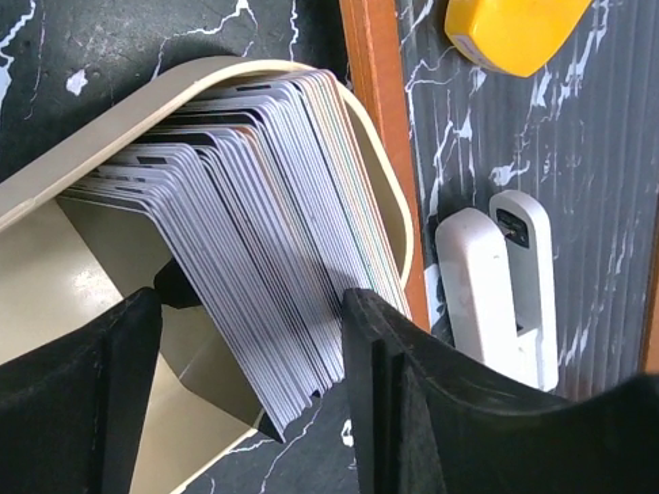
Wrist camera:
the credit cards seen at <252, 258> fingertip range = 0.021 meters.
